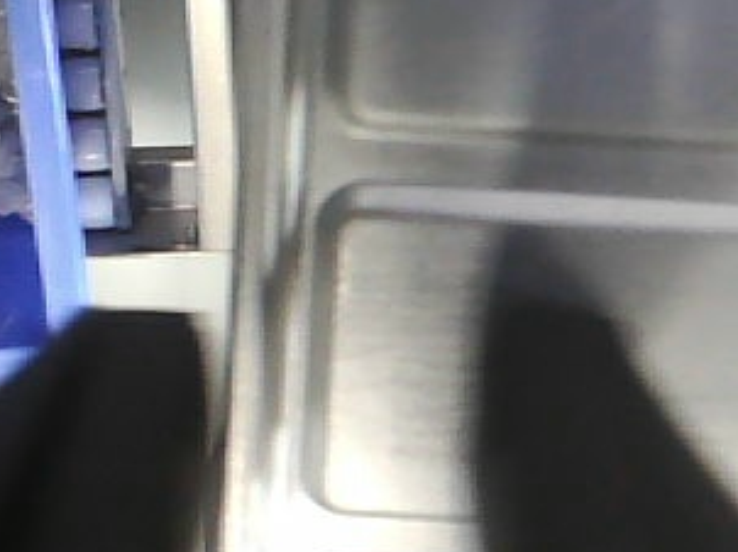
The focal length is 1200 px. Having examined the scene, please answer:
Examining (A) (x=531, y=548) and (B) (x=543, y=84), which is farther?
(B) (x=543, y=84)

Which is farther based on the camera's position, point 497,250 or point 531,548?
point 497,250

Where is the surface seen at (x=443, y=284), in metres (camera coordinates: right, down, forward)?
(0.007, 0.001, 0.118)

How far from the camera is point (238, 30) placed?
0.344ft

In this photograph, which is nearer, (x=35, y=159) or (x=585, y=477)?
(x=585, y=477)

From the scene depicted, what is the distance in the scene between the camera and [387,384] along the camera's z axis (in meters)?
0.124

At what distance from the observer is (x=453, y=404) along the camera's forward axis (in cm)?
12.5

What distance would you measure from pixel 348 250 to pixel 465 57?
0.023 meters

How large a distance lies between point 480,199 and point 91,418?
0.041 meters

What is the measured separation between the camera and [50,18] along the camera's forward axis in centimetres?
53.0

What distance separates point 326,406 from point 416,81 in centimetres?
3.7

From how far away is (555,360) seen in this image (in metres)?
0.103

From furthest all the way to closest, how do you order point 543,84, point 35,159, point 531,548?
point 35,159 → point 543,84 → point 531,548

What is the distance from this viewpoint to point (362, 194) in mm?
113

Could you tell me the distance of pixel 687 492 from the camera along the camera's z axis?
85mm

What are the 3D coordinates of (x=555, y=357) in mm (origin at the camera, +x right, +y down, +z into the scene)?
(16, 7, 103)

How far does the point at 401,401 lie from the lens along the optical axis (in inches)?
4.92

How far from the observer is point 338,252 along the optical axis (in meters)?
0.116

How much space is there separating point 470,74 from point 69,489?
4.9 centimetres

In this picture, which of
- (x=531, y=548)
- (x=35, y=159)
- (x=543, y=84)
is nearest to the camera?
(x=531, y=548)

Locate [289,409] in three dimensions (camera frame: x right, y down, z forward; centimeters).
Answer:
(-0.8, 1.3, 12.5)
